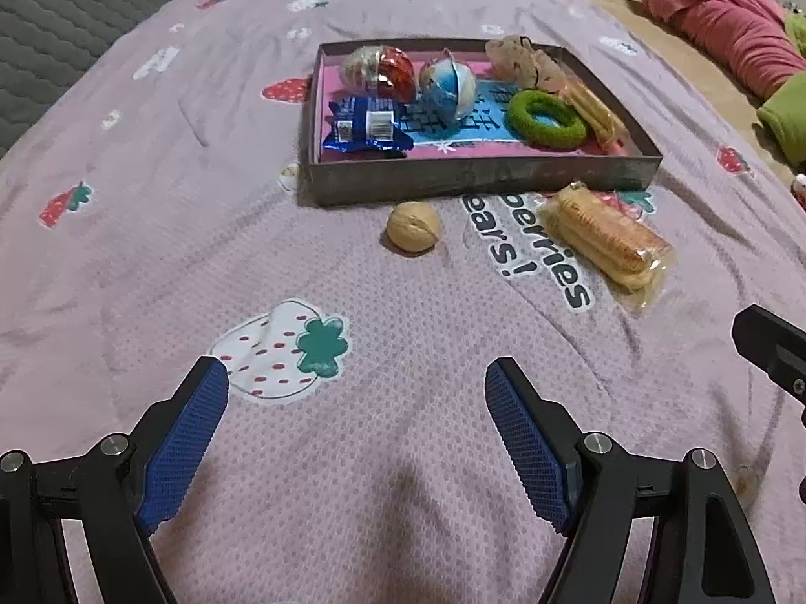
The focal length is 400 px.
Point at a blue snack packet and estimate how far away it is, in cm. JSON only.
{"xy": [366, 126], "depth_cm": 30.6}
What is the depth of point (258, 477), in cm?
16.2
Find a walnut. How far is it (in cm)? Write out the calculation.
Position in the image: (413, 228)
Opposite edges: (385, 229), (441, 229)
Apparent size = 441 − 385 = 56 px
Real size ≈ 3.6 cm
Depth = focal length × real size / apparent size = 400 × 3.6 / 56 = 25.7 cm
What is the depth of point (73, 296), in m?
0.231
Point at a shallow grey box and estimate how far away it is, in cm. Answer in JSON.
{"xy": [469, 184], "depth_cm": 28.9}
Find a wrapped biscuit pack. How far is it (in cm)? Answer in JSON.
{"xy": [609, 238], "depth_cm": 21.6}
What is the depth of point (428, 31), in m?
0.473
